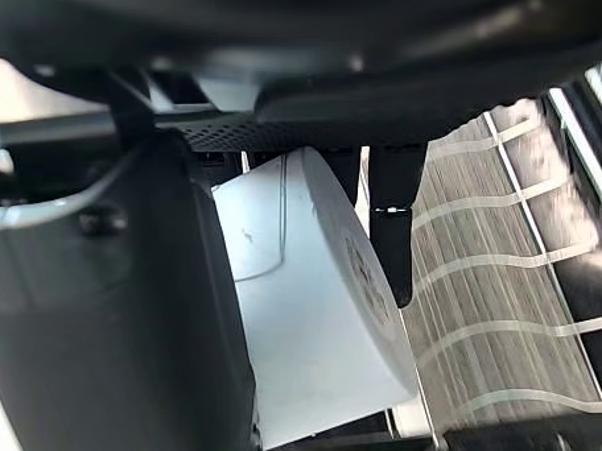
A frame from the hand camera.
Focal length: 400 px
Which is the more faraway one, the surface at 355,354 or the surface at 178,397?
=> The surface at 355,354.
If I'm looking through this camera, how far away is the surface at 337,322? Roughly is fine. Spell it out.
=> Eighty-six millimetres.
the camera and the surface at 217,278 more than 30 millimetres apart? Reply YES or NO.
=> YES.
